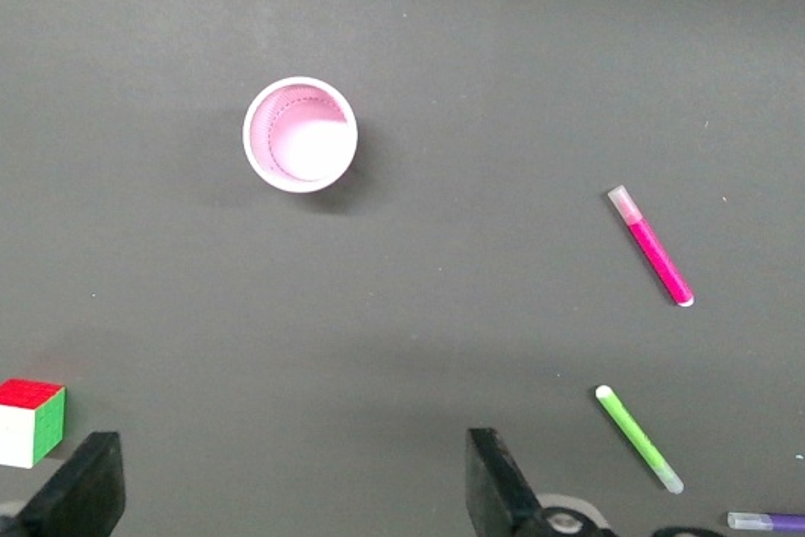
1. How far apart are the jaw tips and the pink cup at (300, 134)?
The straight-line distance between the gripper tips and the pink cup at (300, 134) is 42.4 cm.
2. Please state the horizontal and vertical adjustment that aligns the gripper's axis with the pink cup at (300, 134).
The alignment correction needed for the pink cup at (300, 134) in the tool frame is 2.1 cm left and 13.3 cm up.
